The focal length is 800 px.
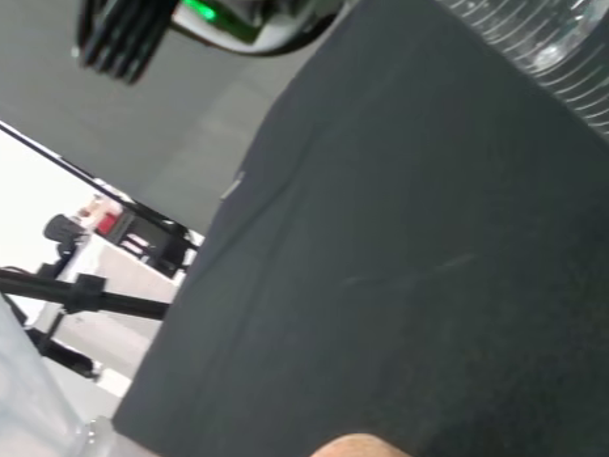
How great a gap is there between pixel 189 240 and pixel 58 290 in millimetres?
2476

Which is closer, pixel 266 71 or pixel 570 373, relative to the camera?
pixel 570 373

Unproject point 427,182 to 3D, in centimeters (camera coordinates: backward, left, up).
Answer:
(-36.3, -5.6, 2.1)

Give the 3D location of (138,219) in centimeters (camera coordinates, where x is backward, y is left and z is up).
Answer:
(-322.1, 66.5, 3.6)

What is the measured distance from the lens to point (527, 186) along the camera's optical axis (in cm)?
27.6

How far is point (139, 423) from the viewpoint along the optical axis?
23.13 inches

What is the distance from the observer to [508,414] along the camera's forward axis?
0.21m

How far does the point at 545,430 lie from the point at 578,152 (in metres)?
0.10

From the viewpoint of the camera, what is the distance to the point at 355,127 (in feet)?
1.78

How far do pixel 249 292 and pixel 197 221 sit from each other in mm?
1749

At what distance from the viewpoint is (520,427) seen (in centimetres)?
20.3

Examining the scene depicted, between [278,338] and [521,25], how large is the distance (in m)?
0.29

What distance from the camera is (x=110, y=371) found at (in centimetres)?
312.5

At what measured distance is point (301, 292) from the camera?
43.0 cm

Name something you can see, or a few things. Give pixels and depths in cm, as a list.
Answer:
- cylinder (597,62): 15.7 cm

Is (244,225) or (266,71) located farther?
(266,71)

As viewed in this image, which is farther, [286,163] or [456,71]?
[286,163]

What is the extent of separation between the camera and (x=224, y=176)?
6.862ft
